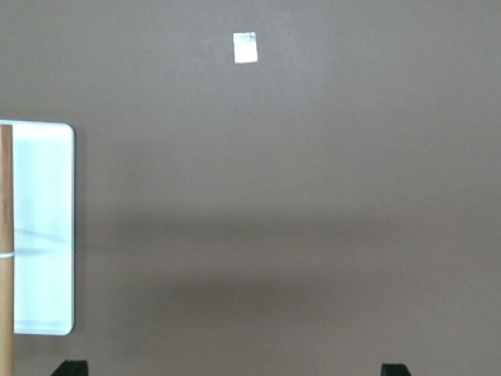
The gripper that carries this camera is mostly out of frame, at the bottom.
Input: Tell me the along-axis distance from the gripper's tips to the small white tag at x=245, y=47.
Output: ~15.1in
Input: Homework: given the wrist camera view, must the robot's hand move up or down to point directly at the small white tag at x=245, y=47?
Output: Up
